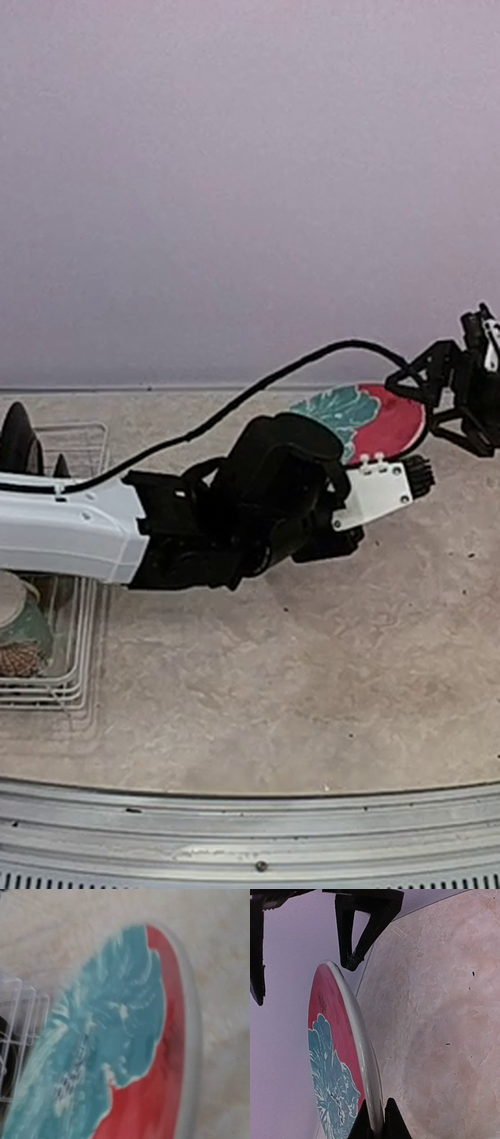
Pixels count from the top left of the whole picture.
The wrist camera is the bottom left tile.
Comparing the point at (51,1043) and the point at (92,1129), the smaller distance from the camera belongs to the point at (92,1129).
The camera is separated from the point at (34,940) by 64.5 cm.
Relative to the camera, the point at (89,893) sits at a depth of 55.8 cm.
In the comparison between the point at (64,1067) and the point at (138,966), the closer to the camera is the point at (138,966).
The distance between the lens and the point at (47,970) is 59.0 cm.
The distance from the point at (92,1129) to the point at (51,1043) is 10.1 cm.
